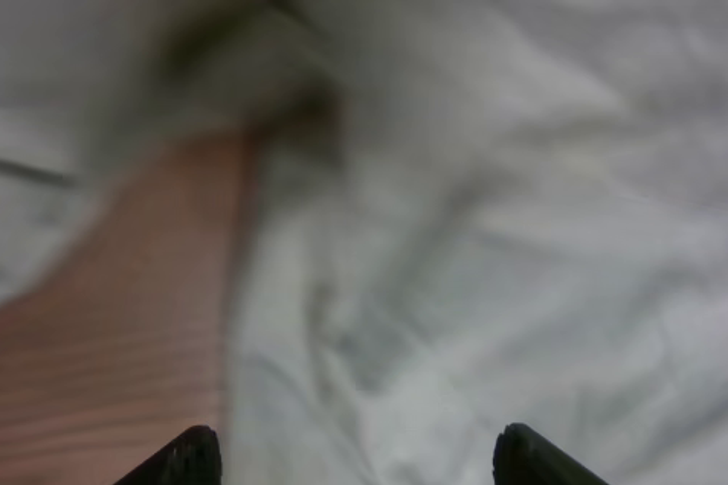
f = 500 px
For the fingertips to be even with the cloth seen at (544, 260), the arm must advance 11.8 cm.
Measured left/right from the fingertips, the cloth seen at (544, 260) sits 7.7 cm to the right.
